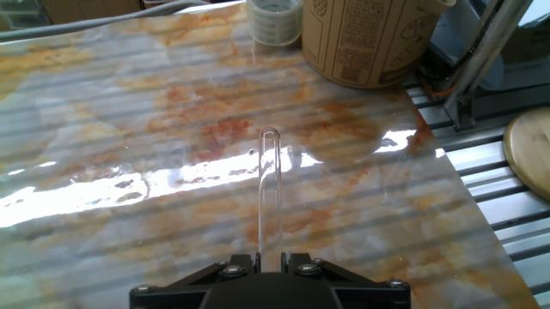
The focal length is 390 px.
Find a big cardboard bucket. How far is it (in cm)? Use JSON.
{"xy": [365, 35], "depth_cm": 51.0}
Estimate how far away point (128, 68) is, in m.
0.614
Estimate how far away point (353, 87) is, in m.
0.600
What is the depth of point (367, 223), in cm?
48.2
